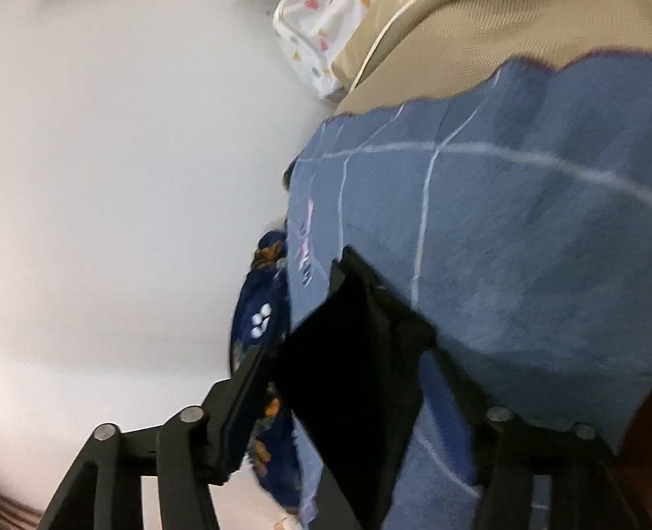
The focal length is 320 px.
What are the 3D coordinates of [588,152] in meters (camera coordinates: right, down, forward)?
(0.076, -0.034, 0.064)

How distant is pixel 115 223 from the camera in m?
0.657

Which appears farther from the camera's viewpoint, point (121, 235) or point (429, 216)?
point (121, 235)

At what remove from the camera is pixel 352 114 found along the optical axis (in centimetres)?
34.1

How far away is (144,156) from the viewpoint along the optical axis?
63.3 cm

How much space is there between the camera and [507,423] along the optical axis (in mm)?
64

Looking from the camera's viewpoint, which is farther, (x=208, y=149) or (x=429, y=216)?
(x=208, y=149)

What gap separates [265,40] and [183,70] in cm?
21.0

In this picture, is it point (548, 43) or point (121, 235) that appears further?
point (121, 235)

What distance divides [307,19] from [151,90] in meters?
0.412

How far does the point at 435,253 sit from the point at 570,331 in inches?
2.38

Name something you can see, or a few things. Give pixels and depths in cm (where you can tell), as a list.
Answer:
- pants (351, 384)
- sheet (550, 241): 7.2 cm

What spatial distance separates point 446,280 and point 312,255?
0.264 metres

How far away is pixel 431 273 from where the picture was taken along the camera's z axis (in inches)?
4.75

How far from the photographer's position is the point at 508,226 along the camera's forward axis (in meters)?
0.082

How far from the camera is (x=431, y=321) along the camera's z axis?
0.122 metres

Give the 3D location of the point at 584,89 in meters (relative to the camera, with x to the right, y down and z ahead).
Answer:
(0.084, -0.059, 0.065)

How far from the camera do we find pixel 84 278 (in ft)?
2.189
